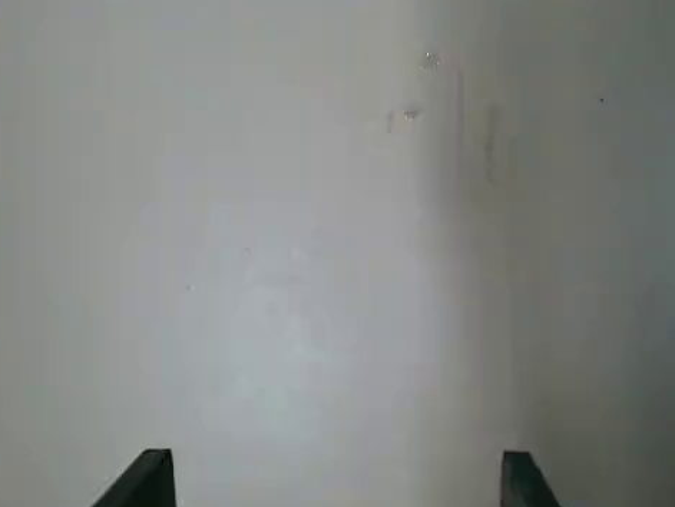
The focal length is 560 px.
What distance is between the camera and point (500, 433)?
0.576 meters

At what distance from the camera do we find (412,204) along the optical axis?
1.845 ft

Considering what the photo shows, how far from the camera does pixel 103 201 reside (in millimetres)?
584

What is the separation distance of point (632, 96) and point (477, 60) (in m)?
0.157

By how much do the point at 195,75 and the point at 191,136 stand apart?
0.060 meters

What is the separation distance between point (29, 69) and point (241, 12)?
22.0 cm

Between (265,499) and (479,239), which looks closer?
(479,239)

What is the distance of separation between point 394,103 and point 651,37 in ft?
0.840

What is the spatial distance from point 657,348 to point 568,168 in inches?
8.34

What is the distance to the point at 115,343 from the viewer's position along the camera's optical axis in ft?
1.968

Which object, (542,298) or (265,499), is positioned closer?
(542,298)

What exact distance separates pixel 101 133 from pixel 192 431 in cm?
32.4

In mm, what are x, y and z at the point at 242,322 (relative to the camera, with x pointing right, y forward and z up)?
(-98, 587, -73)

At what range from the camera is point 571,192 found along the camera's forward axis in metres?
0.549

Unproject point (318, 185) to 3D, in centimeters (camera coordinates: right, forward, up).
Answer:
(-1.8, 56.7, 6.8)

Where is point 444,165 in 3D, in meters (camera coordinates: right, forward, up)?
(0.108, 0.556, 0.088)

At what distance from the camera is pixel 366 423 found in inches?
23.07

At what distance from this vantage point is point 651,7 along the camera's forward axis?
1.720ft

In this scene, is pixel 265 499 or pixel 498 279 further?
pixel 265 499

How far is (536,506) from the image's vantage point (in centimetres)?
10.7

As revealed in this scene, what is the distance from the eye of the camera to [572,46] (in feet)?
1.753
